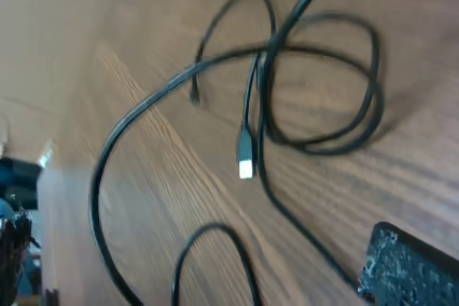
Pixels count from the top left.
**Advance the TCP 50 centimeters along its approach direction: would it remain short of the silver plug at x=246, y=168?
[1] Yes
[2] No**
2

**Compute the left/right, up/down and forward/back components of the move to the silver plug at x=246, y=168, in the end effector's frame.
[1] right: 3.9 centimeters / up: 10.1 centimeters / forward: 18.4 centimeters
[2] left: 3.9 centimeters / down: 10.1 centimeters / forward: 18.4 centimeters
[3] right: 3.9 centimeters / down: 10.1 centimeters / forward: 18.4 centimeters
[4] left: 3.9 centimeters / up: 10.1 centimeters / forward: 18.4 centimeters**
3

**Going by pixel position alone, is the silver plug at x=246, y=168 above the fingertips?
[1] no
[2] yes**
2

